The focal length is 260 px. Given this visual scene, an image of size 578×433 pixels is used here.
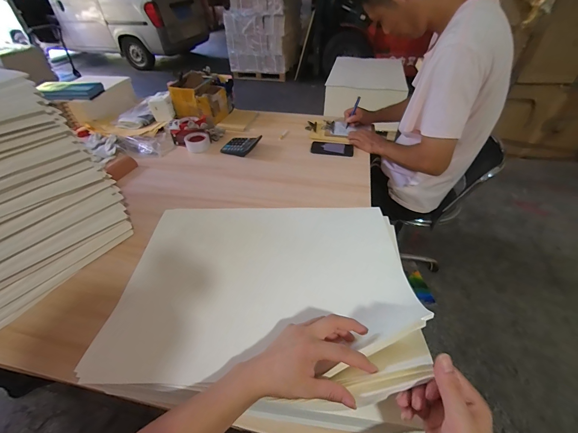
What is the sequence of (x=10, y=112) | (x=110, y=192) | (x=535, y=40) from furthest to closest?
(x=535, y=40) > (x=110, y=192) > (x=10, y=112)

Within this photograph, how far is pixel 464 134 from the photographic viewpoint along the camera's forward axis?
796 mm

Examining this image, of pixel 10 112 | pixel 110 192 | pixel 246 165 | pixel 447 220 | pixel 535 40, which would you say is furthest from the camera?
pixel 535 40

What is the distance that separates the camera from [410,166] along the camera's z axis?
831mm

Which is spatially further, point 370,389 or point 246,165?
point 246,165

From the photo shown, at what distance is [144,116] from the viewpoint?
1215 millimetres

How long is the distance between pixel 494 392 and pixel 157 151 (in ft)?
5.754

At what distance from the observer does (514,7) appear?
1857 mm

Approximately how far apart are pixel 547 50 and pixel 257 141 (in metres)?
2.252

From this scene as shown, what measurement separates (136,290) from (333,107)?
2528 millimetres

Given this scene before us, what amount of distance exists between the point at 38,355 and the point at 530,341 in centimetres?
182.0

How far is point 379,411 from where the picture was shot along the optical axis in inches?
14.23

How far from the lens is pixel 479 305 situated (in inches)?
55.60

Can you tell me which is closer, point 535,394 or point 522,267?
point 535,394

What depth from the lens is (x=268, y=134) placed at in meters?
1.131

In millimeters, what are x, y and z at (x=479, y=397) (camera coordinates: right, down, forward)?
(208, 198, 287)

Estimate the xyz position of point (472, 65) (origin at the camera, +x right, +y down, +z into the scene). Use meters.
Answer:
(0.442, -0.365, 0.633)

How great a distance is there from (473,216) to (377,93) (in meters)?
1.298

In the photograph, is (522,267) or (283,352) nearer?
(283,352)

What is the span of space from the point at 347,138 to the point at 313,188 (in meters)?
0.355

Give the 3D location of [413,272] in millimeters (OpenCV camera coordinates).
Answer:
(730, 328, 1547)

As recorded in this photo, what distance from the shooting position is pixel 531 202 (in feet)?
6.243

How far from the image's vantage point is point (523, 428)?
1.037 meters
